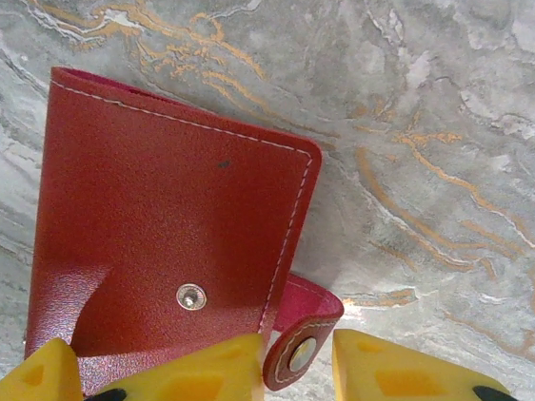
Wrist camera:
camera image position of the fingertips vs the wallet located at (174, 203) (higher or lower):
Lower
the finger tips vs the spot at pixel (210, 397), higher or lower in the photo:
Higher
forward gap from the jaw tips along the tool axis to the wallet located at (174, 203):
2.4 centimeters
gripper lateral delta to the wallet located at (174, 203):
Left 3.4 centimeters
